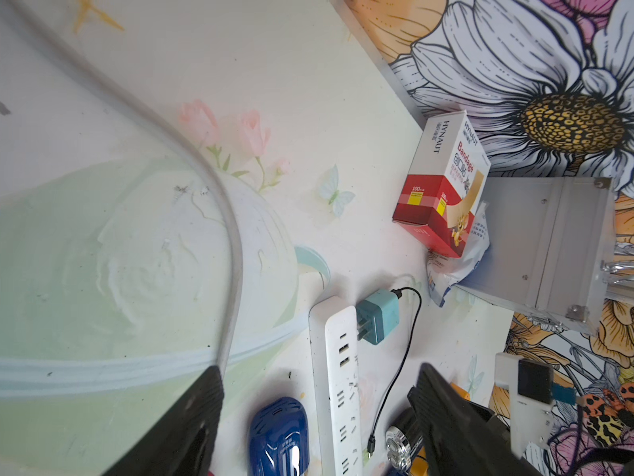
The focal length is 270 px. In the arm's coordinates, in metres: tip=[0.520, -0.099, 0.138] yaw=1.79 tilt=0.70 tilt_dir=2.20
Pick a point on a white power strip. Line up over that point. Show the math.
White power strip: at (331, 316)
Spot straight below the gripper: (215, 274)
Offset right in the image ≈ 0.091 m
Offset up in the image ≈ -0.052 m
Image right, in the arm's axes = (cos(yaw), sin(yaw)) = (cos(1.79), sin(1.79)) = (-0.217, 0.976)
Image up, in the arm's axes = (-sin(yaw), cos(yaw)) = (-0.976, -0.217)
Move = offset right · image right + offset up · image up = 0.091 · (-0.217, 0.976) + (-0.052) · (-0.976, -0.217) = (0.031, 0.100) m
New position = tip + move = (0.520, -0.099) + (0.031, 0.100) = (0.551, 0.001) m
Distance to move = √(0.031² + 0.100²) = 0.105 m
Lined up already (within 0.02 m)? 0.105 ≥ 0.02, so no
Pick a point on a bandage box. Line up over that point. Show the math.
Bandage box: at (437, 205)
Spot straight below the gripper: (215, 274)
Offset right in the image ≈ 0.225 m
Offset up in the image ≈ 0.034 m
Image right, in the arm's axes = (cos(yaw), sin(yaw)) = (cos(1.79), sin(1.79)) = (-0.217, 0.976)
Image up, in the arm's axes = (-sin(yaw), cos(yaw)) = (-0.976, -0.217)
Move = offset right · image right + offset up · image up = 0.225 · (-0.217, 0.976) + 0.034 · (-0.976, -0.217) = (-0.082, 0.212) m
New position = tip + move = (0.520, -0.099) + (-0.082, 0.212) = (0.438, 0.113) m
Distance to move = √((-0.082)² + 0.212²) = 0.227 m
Lined up already (within 0.02 m)? 0.227 ≥ 0.02, so no
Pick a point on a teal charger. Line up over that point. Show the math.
Teal charger: at (376, 308)
Spot straight below the gripper: (215, 274)
Offset right in the image ≈ 0.155 m
Offset up in the image ≈ -0.065 m
Image right, in the arm's axes = (cos(yaw), sin(yaw)) = (cos(1.79), sin(1.79)) = (-0.217, 0.976)
Image up, in the arm's axes = (-sin(yaw), cos(yaw)) = (-0.976, -0.217)
Move = offset right · image right + offset up · image up = 0.155 · (-0.217, 0.976) + (-0.065) · (-0.976, -0.217) = (0.030, 0.165) m
New position = tip + move = (0.520, -0.099) + (0.030, 0.165) = (0.550, 0.066) m
Distance to move = √(0.030² + 0.165²) = 0.168 m
Lined up already (within 0.02 m)? 0.168 ≥ 0.02, so no
